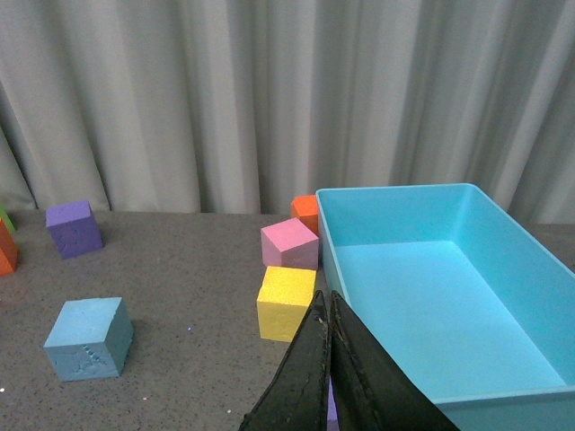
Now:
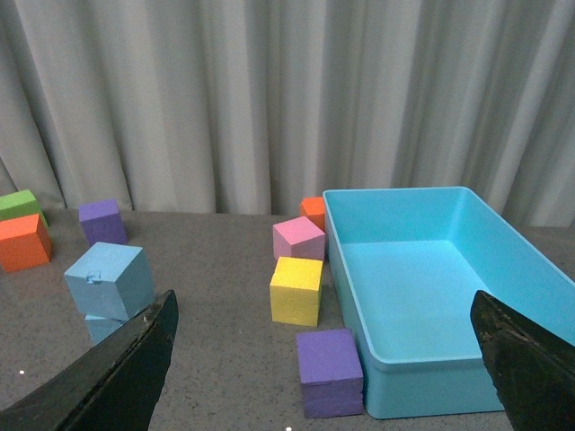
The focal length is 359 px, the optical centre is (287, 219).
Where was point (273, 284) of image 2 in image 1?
[261, 299]
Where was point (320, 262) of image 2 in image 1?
[313, 272]
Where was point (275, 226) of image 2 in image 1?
[263, 230]
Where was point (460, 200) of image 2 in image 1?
[465, 198]
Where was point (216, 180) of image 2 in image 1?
[200, 177]
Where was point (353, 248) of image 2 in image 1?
[348, 251]
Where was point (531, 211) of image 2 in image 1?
[538, 207]
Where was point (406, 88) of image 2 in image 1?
[406, 75]
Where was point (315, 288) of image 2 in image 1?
[308, 304]
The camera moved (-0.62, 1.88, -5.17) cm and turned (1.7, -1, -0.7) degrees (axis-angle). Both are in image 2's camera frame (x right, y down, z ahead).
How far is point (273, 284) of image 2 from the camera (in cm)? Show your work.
Same point in image 1: (261, 299)
Lens distortion: small
Without the rotation = (261, 299) rotated by (-1.7, 1, 0.7) degrees = (266, 310)
Shift in y = 310 - 284 = 26 px
Pixels from centre = 310 - 219 = 91 px
Depth = (focal length * move down - pixels from centre * move ahead) / shift = (359 * 1.88 - 91 * (-5.17)) / 26 = (674.92 - (-470.47)) / 26 = 1145.39 / 26 = 44.1 cm
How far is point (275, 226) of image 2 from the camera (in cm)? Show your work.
Same point in image 1: (263, 230)
Lens distortion: small
Without the rotation = (263, 230) rotated by (-1.7, 1, 0.7) degrees = (269, 240)
Shift in y = 240 - 226 = 14 px
Pixels from centre = 240 - 219 = 21 px
Depth = (focal length * move down - pixels from centre * move ahead) / shift = (359 * 1.88 - 21 * (-5.17)) / 14 = (674.92 - (-108.57)) / 14 = 783.49 / 14 = 56.0 cm
